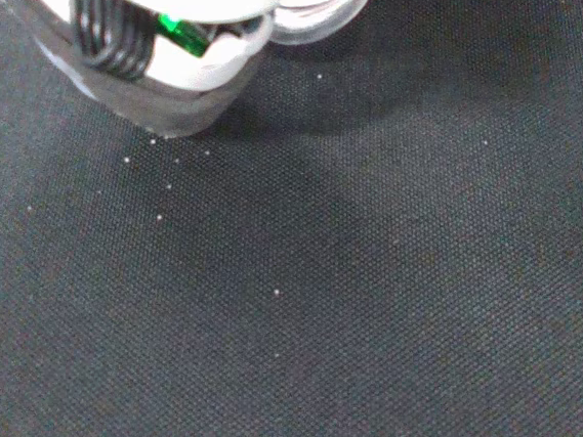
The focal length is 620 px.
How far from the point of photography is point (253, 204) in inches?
4.71

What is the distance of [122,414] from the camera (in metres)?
0.104

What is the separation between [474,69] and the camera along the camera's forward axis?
130 millimetres

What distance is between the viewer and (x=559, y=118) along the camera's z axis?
0.407 feet

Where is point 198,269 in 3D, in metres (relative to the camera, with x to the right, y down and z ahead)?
(-0.017, 0.009, 0.115)

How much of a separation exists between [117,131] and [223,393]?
2.28 inches

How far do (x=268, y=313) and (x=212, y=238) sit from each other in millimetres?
18

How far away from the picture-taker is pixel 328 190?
120 millimetres

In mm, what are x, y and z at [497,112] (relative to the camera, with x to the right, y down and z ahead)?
(41, -21, 126)

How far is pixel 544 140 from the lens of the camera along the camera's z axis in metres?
0.122

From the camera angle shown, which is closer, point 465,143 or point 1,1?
point 465,143

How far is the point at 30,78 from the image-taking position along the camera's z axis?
135 millimetres

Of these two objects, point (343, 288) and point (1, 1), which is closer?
point (343, 288)

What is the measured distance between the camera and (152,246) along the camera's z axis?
117mm

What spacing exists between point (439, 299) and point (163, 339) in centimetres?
4.9

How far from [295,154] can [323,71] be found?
0.021 metres

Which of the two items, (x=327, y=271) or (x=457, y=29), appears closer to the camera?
(x=327, y=271)

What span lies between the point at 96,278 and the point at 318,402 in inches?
1.80

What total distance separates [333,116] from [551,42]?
0.050 meters

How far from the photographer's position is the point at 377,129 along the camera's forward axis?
125 mm

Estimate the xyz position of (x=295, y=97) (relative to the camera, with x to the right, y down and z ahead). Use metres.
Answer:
(0.001, -0.025, 0.130)
